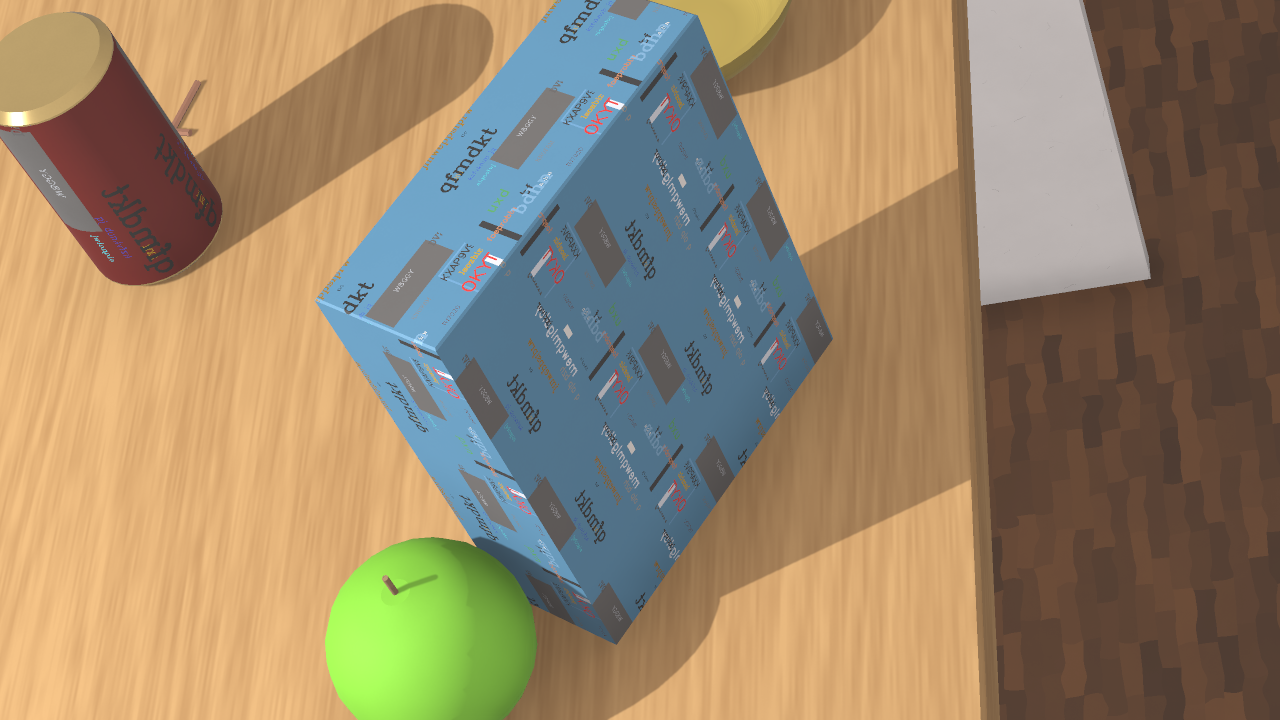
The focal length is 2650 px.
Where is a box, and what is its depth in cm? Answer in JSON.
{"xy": [586, 307], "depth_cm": 93.9}
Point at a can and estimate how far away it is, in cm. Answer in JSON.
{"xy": [103, 150], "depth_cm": 115.6}
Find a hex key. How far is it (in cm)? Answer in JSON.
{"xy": [185, 108], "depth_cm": 128.9}
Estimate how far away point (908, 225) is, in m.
1.11
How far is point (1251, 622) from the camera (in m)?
1.69
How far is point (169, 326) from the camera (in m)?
1.21
